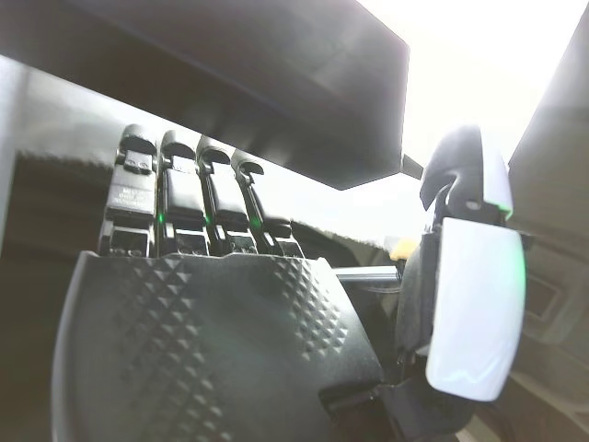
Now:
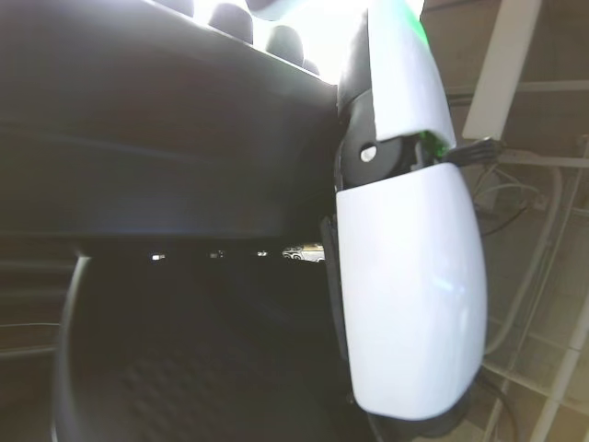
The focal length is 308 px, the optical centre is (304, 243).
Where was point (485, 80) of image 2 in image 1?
out of view
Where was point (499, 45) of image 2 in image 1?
out of view
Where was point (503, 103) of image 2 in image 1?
out of view
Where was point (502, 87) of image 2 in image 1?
out of view
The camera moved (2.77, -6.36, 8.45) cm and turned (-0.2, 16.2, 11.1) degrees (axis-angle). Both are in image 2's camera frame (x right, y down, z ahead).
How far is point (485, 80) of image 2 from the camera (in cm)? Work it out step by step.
Same point in image 1: out of view, so can't triangulate
Depth by eye ≈ 168.9 cm
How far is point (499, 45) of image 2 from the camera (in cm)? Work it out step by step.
Same point in image 1: out of view, so can't triangulate
Depth by eye ≈ 163.0 cm
